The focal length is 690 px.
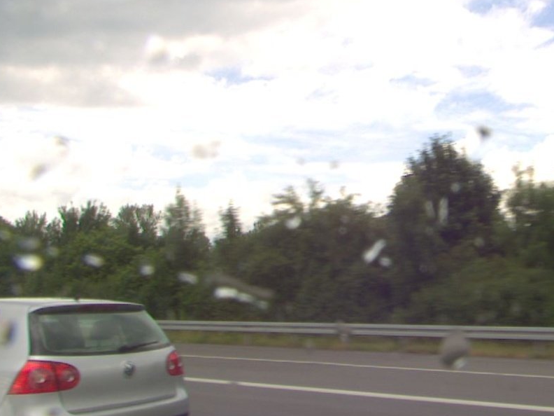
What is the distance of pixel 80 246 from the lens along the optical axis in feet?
167

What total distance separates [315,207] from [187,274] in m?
8.64

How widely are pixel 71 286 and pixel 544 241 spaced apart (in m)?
28.6

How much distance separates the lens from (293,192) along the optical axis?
38132 millimetres

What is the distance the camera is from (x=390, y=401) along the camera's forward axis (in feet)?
31.4

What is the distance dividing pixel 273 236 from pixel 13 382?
96.1 feet

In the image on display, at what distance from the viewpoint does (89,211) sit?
7857 centimetres

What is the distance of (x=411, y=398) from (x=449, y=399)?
571 millimetres

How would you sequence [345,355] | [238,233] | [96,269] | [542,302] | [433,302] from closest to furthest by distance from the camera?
[345,355]
[542,302]
[433,302]
[238,233]
[96,269]

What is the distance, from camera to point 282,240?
3419cm

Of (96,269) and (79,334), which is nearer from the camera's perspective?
(79,334)

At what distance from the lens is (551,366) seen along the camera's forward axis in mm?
14368

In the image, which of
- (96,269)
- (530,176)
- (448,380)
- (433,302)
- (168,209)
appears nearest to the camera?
(448,380)

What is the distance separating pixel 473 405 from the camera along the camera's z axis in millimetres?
9043

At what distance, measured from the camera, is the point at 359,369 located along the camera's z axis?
14.3 m

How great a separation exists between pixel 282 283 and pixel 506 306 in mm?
11625

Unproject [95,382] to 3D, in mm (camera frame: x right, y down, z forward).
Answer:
(-1135, 1059, 4443)

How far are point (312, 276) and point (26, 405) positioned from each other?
28.3 metres

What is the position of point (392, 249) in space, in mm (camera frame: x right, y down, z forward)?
(5800, 1980, 33908)

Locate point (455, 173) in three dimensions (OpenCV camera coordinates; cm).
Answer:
(1063, -203, 4038)

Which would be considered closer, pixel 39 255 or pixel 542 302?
pixel 542 302

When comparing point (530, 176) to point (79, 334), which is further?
point (530, 176)

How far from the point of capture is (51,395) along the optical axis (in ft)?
15.5
